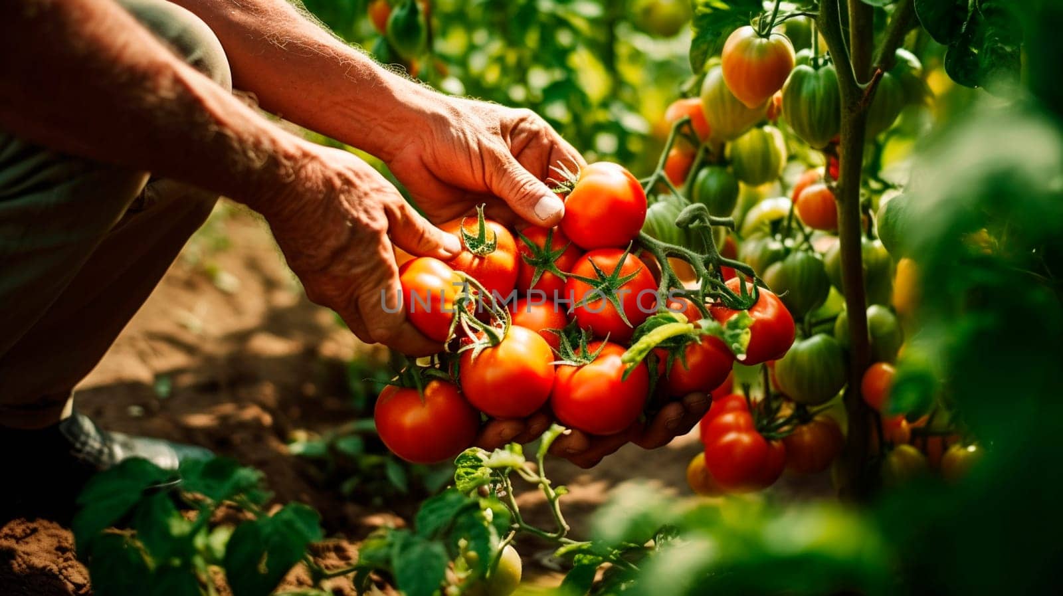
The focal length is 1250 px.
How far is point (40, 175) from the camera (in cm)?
74.6
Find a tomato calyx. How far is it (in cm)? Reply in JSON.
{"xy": [607, 285], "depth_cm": 79.0}
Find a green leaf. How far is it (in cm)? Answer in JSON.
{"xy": [111, 497], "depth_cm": 65.1}
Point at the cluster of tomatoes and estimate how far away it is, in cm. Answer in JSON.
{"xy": [557, 325], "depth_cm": 81.6}
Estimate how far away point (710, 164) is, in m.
0.993
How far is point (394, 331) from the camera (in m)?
0.776
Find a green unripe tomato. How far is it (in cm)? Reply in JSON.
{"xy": [813, 104], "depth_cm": 85.0}
